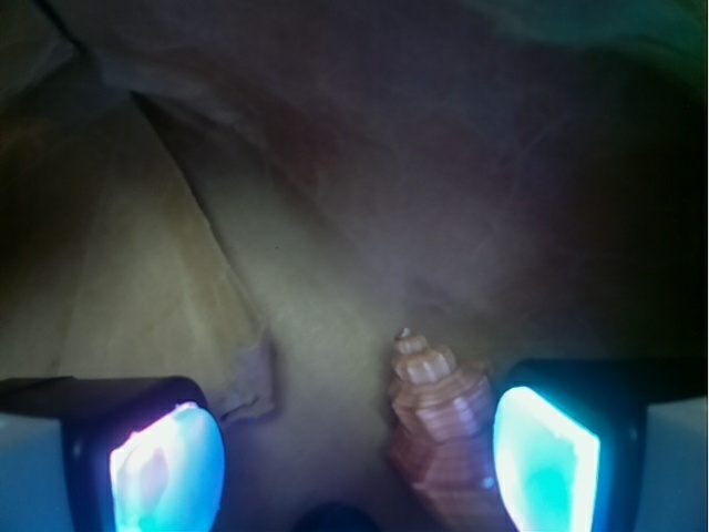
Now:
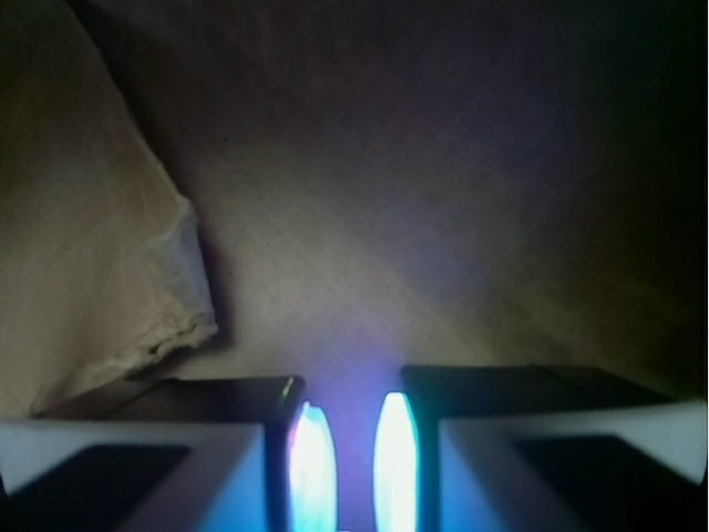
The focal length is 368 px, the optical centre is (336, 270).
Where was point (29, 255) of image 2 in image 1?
[115, 331]
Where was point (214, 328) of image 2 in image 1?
[271, 406]
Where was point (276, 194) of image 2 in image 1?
[315, 297]
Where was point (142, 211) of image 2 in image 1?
[214, 305]
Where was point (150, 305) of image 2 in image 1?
[218, 380]
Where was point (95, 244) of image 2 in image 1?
[174, 328]
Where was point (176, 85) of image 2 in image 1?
[240, 202]
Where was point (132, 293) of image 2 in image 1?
[204, 370]
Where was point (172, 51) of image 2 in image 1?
[237, 172]
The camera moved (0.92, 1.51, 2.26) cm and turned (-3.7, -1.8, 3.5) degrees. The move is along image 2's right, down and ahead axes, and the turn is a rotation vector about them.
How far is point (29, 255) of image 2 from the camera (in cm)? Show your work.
Match in image 1: (115, 331)
Lens distortion: too large to triangulate
Depth ≈ 6.6 cm
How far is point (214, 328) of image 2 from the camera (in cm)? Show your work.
Match in image 1: (271, 406)
Lens distortion: small
Corrected for the turn = (271, 406) rotated by (3.7, 1.8, -3.5) degrees = (292, 382)
Parallax in x = 292 − 214 = 78 px
Pixels from centre = 292 − 336 = -44 px
Depth = (focal length × move right − pixels from centre × move ahead) ÷ parallax = (368 × 0.92 − (-44) × 2.26) ÷ 78 = (338.56 − (-99.44)) ÷ 78 = 438 ÷ 78 = 5.6 cm
